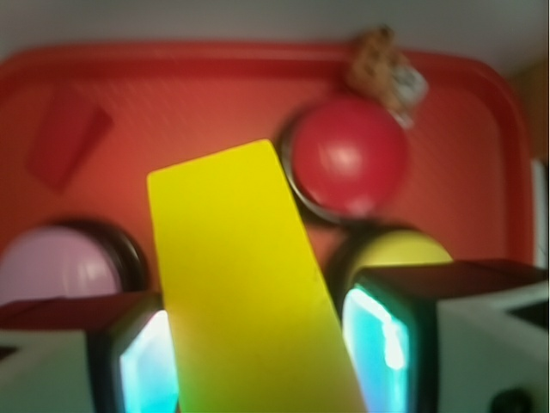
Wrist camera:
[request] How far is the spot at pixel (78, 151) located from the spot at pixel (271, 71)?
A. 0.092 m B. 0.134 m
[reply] B. 0.134 m
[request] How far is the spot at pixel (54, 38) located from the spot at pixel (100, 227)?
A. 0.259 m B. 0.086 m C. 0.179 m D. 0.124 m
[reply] D. 0.124 m
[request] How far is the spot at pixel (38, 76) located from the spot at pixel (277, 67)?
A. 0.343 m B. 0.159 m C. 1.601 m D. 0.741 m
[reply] B. 0.159 m
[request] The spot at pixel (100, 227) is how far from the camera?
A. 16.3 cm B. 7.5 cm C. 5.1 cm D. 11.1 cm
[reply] A. 16.3 cm
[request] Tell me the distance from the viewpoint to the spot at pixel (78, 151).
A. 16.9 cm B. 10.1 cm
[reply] A. 16.9 cm
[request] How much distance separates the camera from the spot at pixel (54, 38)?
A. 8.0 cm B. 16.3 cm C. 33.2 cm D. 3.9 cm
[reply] B. 16.3 cm
